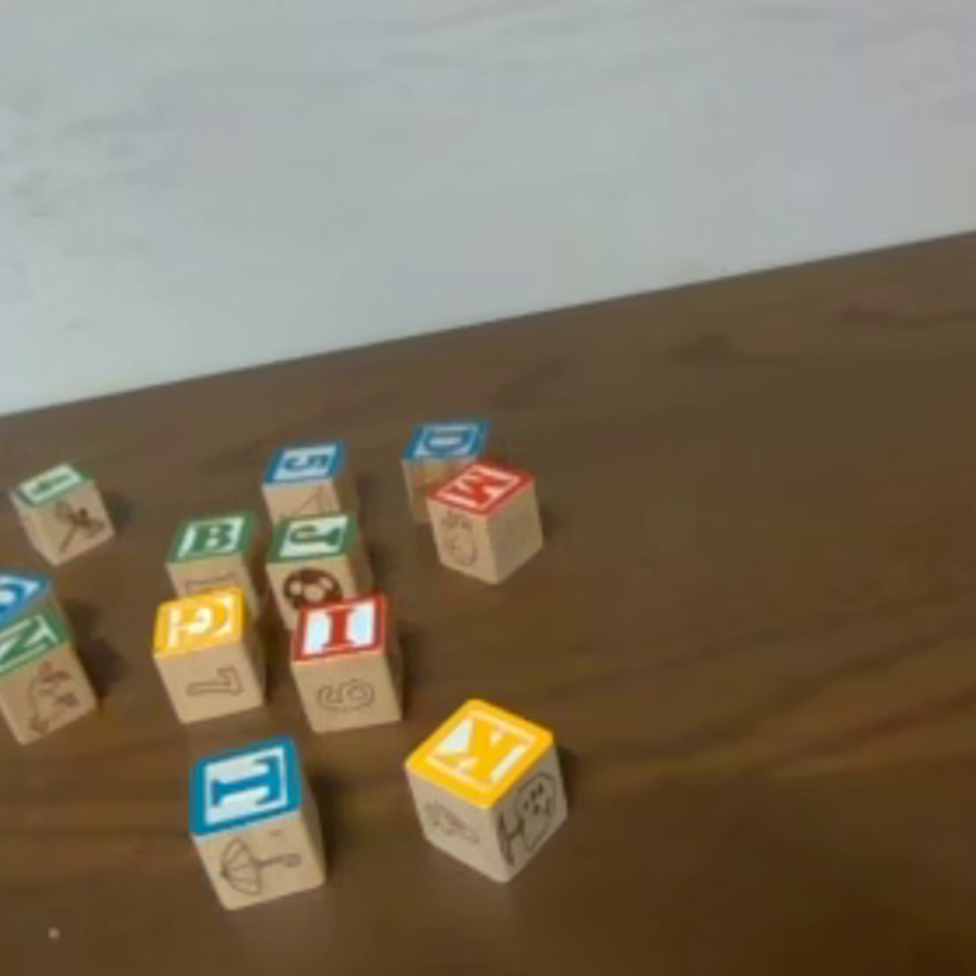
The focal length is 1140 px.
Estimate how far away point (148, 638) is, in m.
0.434
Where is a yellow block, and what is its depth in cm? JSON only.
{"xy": [477, 753], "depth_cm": 30.3}
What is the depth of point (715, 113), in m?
0.568
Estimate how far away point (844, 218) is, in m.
0.596
